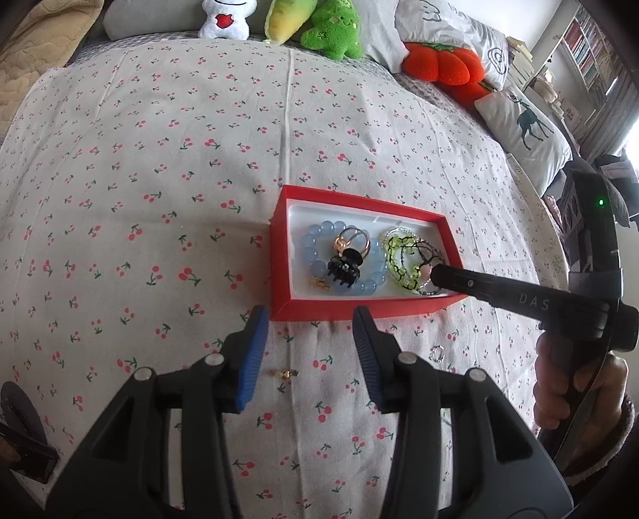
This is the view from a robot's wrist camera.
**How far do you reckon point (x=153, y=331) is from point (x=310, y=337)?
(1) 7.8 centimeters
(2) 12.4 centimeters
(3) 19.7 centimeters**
2

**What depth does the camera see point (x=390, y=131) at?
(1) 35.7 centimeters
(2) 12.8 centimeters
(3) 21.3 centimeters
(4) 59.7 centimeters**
1

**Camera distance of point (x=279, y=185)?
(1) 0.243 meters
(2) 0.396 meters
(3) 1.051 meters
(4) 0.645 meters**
1

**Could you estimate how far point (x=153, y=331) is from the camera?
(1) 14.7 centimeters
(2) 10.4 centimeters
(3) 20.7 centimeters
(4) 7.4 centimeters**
1

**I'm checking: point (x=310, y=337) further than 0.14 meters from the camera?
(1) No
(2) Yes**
2

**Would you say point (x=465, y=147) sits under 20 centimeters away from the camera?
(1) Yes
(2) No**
2

